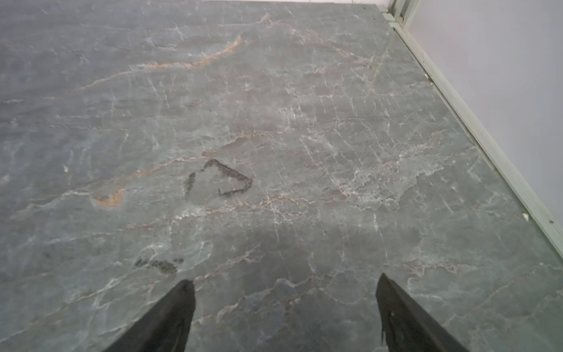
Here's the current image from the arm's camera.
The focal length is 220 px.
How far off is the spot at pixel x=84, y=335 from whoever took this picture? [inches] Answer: 4.7 in
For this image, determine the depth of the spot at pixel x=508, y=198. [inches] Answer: 6.8 in
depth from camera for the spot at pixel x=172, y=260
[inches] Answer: 5.5 in
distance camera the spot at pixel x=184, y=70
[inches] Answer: 9.1 in
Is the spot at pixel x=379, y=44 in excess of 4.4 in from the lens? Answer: Yes
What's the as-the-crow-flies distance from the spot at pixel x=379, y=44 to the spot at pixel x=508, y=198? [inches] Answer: 8.4 in
